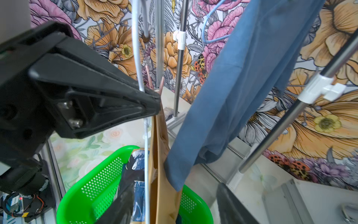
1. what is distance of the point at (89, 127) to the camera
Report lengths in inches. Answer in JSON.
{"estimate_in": 4.4}
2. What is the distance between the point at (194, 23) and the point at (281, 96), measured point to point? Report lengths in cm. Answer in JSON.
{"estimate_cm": 48.4}
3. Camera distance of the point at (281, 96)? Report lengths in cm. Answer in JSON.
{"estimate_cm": 46.9}
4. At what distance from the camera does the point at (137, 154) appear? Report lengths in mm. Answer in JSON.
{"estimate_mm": 413}
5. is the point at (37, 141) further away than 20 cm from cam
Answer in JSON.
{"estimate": false}
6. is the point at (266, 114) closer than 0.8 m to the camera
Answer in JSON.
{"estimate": true}
